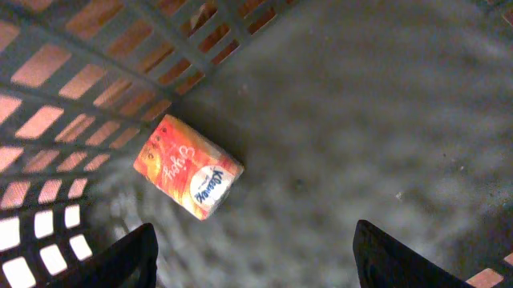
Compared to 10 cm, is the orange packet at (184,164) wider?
no
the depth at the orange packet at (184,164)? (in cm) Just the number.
19.9
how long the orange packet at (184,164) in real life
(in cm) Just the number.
7.7
